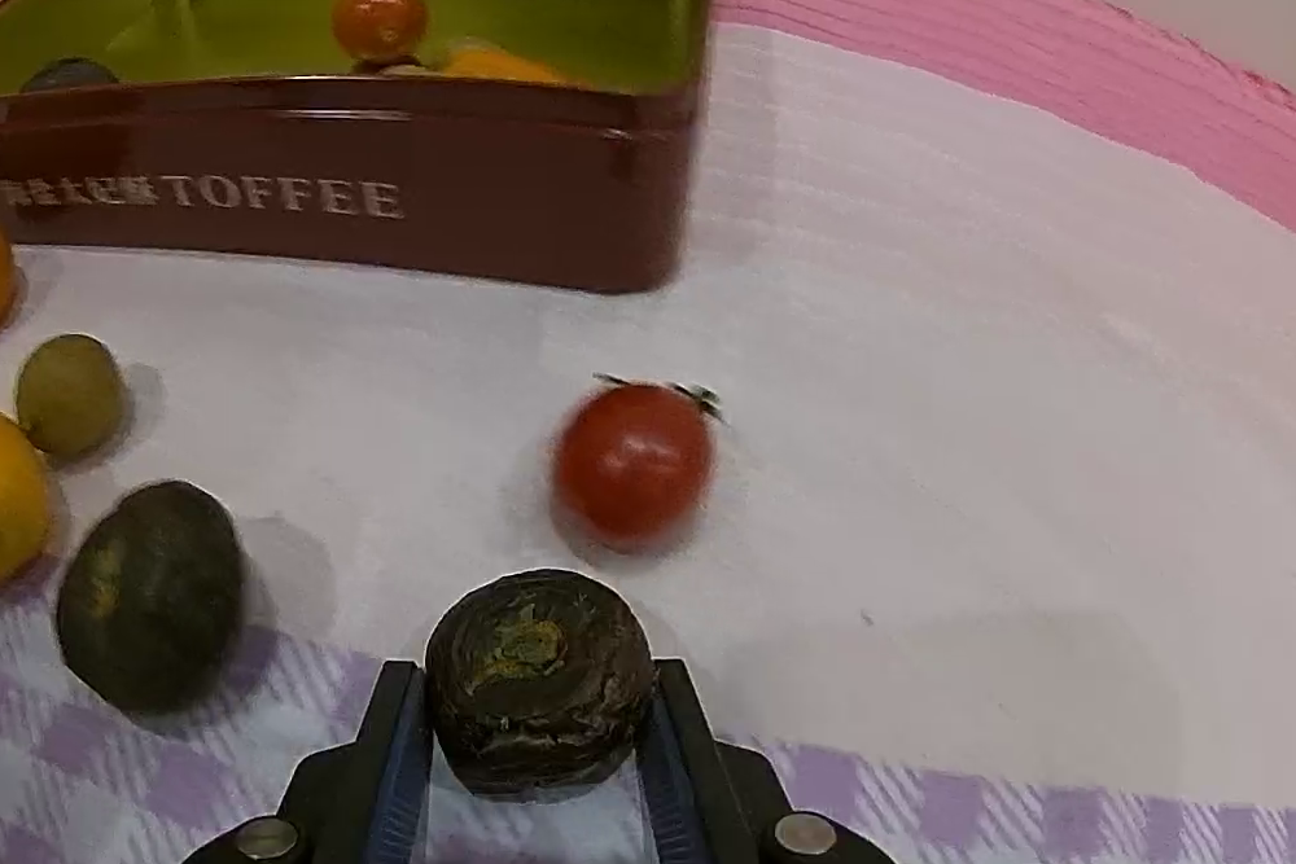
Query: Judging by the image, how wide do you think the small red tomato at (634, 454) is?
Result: About 2.5 cm
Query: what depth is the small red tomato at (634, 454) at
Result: About 12.3 cm
